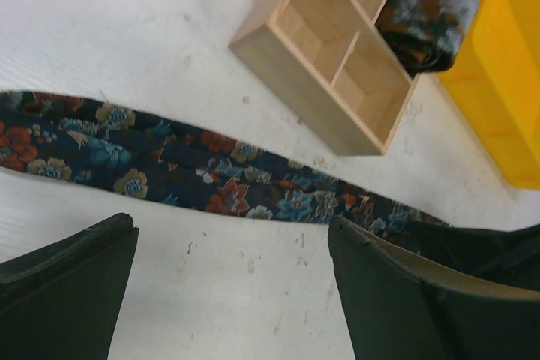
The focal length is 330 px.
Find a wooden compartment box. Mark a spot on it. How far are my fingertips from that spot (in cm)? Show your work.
Where the fingertips would meet: at (230, 221), depth ≈ 14.9 cm
Wooden compartment box: at (310, 44), depth ≈ 30.5 cm
Ahead = object depth − fingertip depth = 30.5 − 14.9 = 15.6 cm
Right of the fingertips ≈ 7.0 cm
Down from the fingertips ≈ -14.8 cm
Distance = √(ahead² + right² + down²) = √(15.6² + 7.0² + (-14.8)²) = 22.6 cm
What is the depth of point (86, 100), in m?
0.204
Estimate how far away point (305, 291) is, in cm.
32.3
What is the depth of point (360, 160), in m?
0.355
